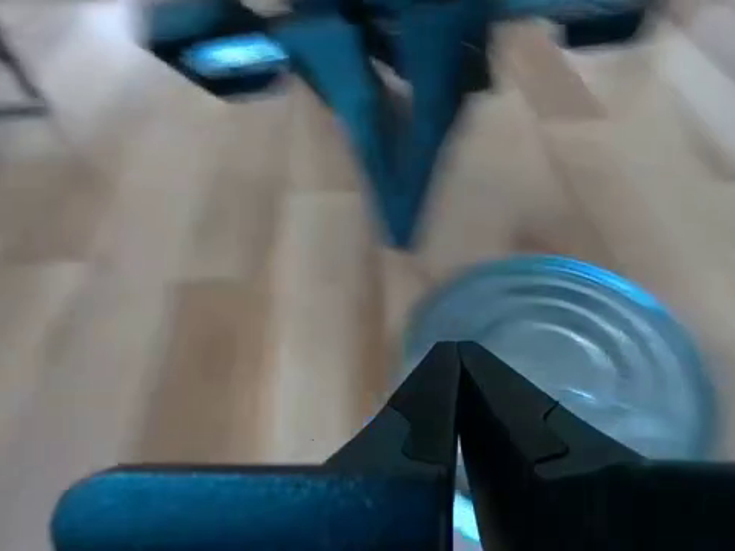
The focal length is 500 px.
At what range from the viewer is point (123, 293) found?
0.693ft

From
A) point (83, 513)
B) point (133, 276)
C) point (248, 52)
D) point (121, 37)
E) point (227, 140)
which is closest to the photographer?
point (83, 513)

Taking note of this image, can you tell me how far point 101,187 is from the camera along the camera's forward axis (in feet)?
0.859

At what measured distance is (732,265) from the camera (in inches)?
7.42

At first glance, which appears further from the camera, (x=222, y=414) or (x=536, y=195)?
(x=536, y=195)

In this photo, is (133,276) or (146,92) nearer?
(133,276)

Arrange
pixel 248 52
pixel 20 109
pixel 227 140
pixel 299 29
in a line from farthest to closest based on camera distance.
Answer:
pixel 20 109 → pixel 227 140 → pixel 248 52 → pixel 299 29

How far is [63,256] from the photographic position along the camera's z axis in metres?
0.230

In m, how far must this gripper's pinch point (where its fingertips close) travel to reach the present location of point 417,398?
0.035

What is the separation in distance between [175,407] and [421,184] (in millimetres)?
112

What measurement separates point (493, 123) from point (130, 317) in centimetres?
20.3

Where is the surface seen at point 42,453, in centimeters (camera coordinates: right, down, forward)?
(-10.3, 5.7, 16.7)

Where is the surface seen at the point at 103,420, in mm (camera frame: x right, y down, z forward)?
(-87, 48, 173)

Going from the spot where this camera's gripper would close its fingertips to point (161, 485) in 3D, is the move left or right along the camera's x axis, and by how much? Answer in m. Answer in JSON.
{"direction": "left", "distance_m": 0.035}

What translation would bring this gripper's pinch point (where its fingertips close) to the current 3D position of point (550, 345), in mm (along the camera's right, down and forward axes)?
(32, 0, 31)

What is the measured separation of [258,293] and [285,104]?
14.6 cm

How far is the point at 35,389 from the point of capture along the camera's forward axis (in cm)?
18.4

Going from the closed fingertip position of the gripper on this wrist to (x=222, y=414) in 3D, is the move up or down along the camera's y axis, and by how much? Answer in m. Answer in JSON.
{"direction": "down", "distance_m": 0.026}

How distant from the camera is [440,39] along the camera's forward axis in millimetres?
154

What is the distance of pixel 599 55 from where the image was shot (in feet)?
1.026

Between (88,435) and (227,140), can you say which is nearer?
(88,435)

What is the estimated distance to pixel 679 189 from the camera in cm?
22.2

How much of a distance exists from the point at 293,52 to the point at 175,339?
112 millimetres

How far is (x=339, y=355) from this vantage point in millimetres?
180

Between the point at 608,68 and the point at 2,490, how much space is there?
0.358 meters

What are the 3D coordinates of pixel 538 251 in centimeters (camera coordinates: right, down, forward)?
(7.2, -1.0, 20.4)

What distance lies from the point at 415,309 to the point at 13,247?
0.185m
